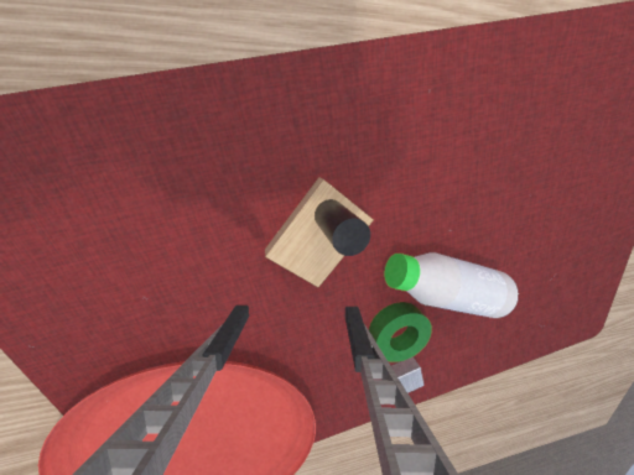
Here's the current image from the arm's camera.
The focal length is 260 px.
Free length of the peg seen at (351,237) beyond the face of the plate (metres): 0.048
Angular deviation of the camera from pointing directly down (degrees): 25
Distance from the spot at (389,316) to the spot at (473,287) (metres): 0.079
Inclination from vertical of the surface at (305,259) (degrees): 90
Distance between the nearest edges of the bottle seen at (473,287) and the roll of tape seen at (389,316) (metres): 0.017
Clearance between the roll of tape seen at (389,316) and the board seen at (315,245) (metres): 0.083
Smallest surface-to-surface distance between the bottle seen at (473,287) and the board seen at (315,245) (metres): 0.038
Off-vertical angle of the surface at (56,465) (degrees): 57
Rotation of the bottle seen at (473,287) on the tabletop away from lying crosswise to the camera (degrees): 20
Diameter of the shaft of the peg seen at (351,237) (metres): 0.024
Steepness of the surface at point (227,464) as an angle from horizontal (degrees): 0
